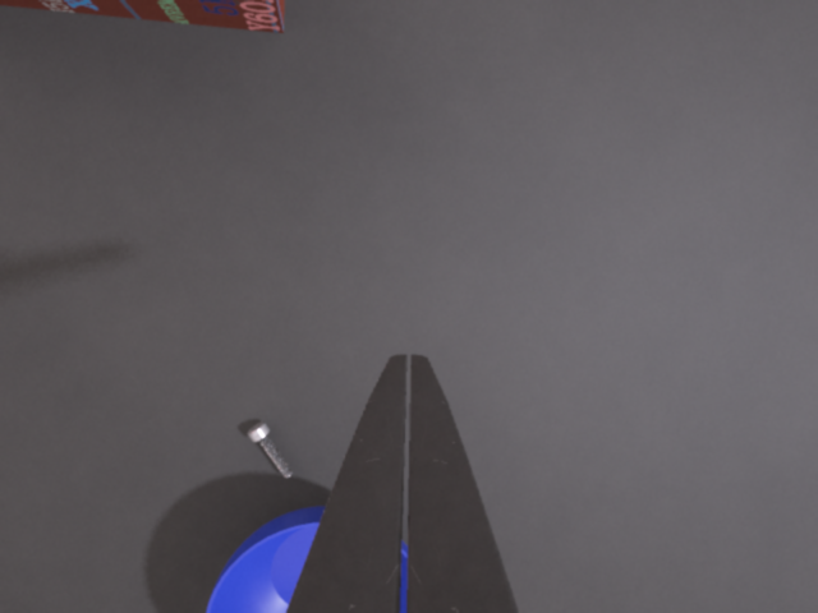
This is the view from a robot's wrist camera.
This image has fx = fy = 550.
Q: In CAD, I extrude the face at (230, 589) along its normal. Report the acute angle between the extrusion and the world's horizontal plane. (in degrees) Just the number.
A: 32
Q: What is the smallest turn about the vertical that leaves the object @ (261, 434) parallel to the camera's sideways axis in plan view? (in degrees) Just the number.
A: 60
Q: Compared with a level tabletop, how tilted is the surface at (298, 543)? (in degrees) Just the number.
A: 0
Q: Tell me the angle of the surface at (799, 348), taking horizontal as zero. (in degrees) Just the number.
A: 0
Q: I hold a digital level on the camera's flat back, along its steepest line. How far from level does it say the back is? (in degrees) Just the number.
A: 13
